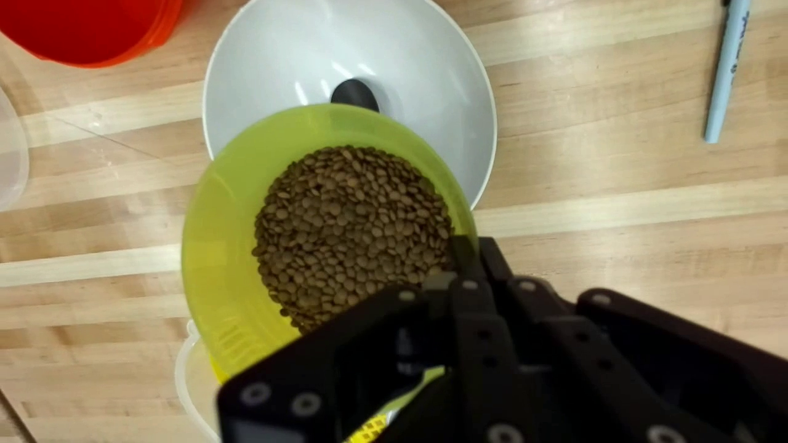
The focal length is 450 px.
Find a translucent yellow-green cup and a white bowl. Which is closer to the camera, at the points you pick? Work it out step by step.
Translucent yellow-green cup: at (242, 325), depth: about 20.0 cm
White bowl: at (297, 45), depth: about 28.6 cm
Comparison: 20.0 < 28.6
Closer to the camera: translucent yellow-green cup
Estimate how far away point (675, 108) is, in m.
0.303
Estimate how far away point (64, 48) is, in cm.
27.8
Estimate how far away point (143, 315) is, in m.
0.455
